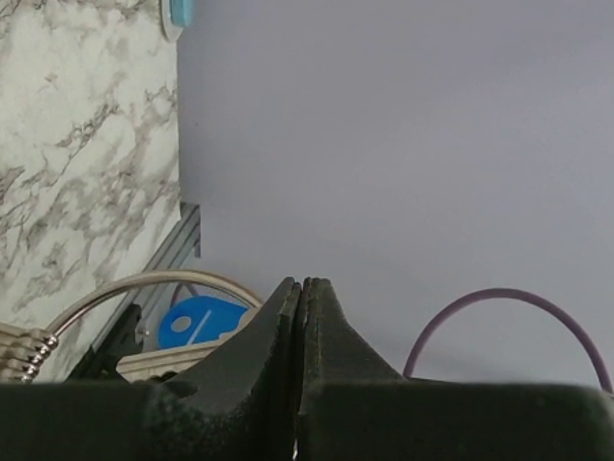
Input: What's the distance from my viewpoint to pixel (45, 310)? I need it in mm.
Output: The camera is 425 millimeters from pixel (45, 310).
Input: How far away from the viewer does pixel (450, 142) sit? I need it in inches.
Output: Estimated at 25.4 inches.
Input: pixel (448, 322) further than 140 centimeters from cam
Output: no
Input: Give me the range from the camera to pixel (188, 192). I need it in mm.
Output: I'd estimate 751 millimeters.
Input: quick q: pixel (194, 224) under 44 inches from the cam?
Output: yes
